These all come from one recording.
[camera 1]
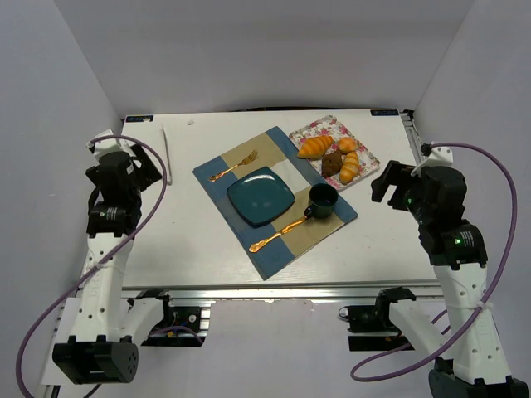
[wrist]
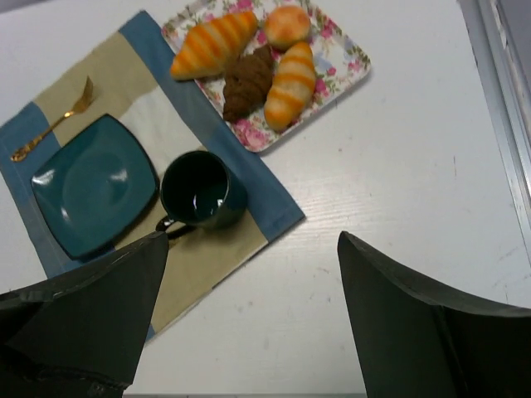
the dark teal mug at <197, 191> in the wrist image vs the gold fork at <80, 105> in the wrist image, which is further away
the gold fork
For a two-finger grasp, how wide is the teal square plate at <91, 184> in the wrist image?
19.0 cm
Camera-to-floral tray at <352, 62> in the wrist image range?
46.3 cm
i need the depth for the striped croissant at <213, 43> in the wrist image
46.4 cm
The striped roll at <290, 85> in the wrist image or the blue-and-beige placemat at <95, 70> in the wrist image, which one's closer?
the striped roll
